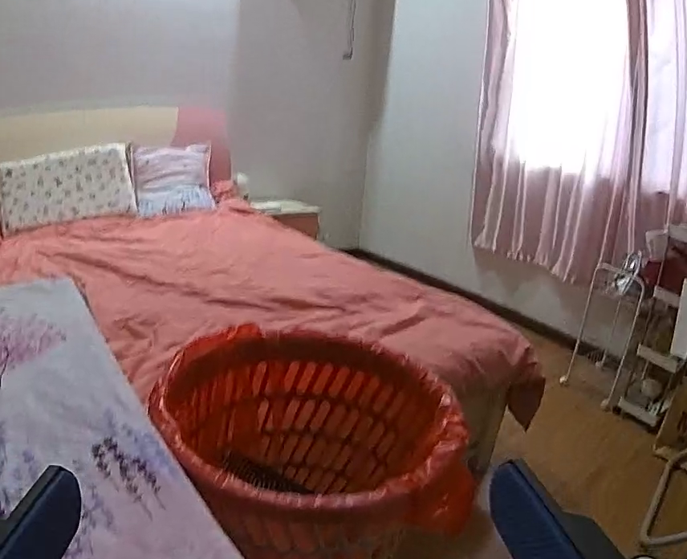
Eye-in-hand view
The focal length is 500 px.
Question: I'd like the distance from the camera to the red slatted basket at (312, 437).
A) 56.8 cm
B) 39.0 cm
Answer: A

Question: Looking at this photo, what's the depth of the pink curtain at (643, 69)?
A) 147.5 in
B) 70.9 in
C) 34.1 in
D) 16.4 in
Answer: B

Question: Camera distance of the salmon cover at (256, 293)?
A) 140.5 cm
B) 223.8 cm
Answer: A

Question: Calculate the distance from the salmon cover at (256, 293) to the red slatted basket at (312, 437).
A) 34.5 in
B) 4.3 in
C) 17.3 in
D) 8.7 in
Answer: A

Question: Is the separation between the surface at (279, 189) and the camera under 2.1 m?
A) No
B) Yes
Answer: A

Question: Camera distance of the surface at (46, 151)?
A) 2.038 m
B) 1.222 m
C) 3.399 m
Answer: A

